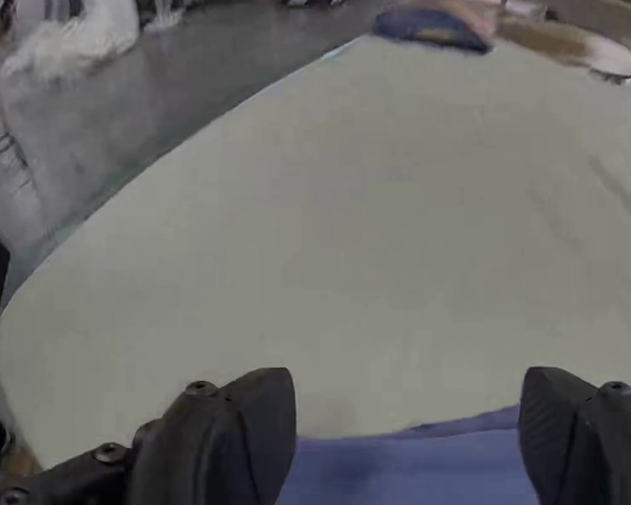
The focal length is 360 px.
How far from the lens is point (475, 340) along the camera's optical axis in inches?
11.31

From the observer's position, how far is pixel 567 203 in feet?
1.210

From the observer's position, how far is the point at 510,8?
1251 mm

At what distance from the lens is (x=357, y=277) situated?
338 millimetres

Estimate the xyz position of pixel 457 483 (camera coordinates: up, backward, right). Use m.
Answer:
(-0.169, -0.215, 0.090)

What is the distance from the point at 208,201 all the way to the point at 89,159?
1.716 m

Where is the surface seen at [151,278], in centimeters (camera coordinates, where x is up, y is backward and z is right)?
(-2.9, -35.7, -16.8)

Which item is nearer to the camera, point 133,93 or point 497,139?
point 497,139

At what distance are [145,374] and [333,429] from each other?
0.547 feet

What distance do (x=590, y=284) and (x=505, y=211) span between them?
12.7cm

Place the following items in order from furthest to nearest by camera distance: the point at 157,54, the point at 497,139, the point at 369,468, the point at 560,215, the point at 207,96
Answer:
the point at 157,54 → the point at 207,96 → the point at 497,139 → the point at 560,215 → the point at 369,468

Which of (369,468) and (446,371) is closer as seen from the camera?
(369,468)

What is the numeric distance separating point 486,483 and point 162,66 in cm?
288.1

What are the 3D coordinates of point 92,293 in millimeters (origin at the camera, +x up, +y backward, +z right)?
(-48, -351, -240)

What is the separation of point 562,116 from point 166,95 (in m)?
2.162

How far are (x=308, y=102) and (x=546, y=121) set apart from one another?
15.44 inches

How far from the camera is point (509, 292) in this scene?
31.0 centimetres

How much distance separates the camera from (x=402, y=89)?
1.813ft

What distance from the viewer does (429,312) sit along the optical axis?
1.014 feet

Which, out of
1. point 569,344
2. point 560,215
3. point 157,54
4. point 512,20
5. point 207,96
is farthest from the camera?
point 157,54

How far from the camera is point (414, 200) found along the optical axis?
0.391 m

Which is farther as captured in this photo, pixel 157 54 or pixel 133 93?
pixel 157 54

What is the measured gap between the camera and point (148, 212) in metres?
0.415
